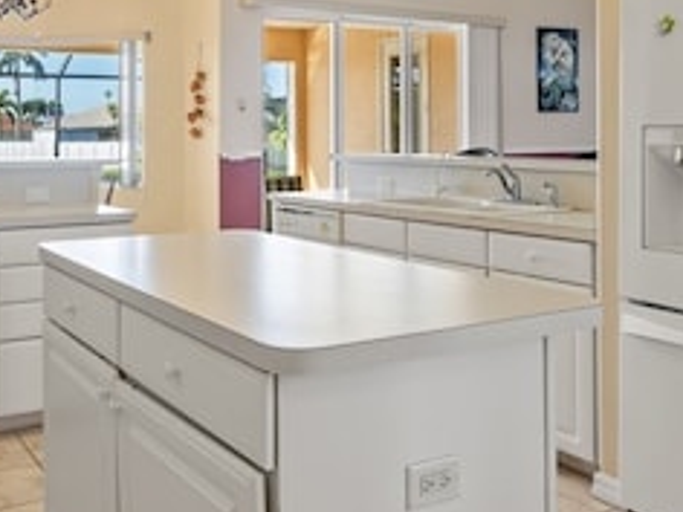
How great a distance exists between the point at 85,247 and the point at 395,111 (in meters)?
4.91

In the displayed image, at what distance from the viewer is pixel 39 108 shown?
6.26 m

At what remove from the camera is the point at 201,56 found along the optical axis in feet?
17.6

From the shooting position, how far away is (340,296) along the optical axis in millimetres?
1539

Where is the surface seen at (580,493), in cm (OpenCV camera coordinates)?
(77, 79, 302)

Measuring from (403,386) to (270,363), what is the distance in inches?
10.0

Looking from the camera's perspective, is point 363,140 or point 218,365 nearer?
point 218,365

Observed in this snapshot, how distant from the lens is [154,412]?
1.49 metres

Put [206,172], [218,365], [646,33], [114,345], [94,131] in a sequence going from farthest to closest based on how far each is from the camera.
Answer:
1. [94,131]
2. [206,172]
3. [646,33]
4. [114,345]
5. [218,365]

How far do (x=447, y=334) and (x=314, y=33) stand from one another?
589 cm

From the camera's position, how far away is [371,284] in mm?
1667

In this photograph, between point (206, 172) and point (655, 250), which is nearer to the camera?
point (655, 250)

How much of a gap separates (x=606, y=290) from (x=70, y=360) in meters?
1.82

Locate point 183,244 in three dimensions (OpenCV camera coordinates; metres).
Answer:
(-0.45, -0.04, 2.13)

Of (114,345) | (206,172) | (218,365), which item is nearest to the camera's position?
(218,365)

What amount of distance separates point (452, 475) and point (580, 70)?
21.5 ft

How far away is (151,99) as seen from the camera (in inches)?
230

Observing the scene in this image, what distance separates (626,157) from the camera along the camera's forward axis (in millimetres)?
2628

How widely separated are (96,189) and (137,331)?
7.29 ft

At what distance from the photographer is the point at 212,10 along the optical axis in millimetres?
5143

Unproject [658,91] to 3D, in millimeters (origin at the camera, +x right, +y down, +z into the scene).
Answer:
(919, -515, 2501)

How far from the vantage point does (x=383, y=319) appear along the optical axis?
137cm

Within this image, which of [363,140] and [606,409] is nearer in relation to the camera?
[606,409]
